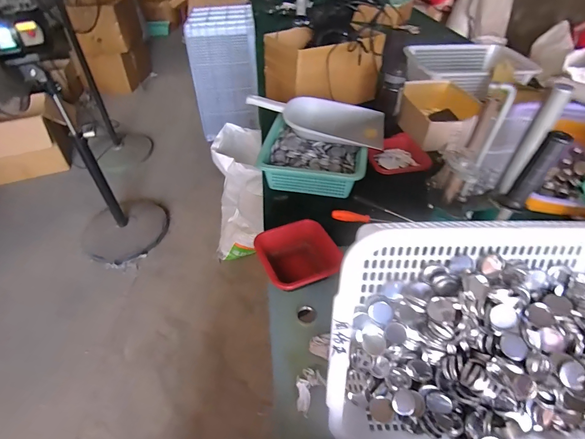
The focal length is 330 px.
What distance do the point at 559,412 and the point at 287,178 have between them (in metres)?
0.673

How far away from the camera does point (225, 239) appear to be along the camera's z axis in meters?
1.580

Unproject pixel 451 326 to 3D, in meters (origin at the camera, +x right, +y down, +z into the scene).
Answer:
(0.226, 0.153, 0.478)

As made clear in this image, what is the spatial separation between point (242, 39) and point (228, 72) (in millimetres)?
204

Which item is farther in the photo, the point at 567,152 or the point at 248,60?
the point at 248,60

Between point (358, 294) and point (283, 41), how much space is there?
3.452 ft

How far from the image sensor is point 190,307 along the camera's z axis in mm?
1362

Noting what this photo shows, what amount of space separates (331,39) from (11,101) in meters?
1.118

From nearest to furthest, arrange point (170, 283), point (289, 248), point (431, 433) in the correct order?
point (431, 433), point (289, 248), point (170, 283)

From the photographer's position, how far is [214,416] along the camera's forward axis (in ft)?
3.581

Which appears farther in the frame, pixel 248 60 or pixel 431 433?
pixel 248 60

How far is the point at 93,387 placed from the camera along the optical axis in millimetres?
1143

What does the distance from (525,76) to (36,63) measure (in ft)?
5.700

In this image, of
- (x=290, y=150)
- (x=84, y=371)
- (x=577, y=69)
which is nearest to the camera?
(x=290, y=150)

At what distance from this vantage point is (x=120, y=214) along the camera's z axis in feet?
5.206

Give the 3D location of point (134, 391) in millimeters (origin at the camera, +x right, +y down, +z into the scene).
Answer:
(-553, 600, 1104)

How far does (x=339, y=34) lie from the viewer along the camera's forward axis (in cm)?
109.3

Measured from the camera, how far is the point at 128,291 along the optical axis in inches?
56.18

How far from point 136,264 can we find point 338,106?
46.24 inches

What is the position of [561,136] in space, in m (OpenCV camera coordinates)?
(0.307, -0.094, 0.399)

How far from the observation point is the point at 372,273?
0.500 meters

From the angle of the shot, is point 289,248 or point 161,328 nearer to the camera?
point 289,248

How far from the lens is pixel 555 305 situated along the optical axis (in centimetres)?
50.9
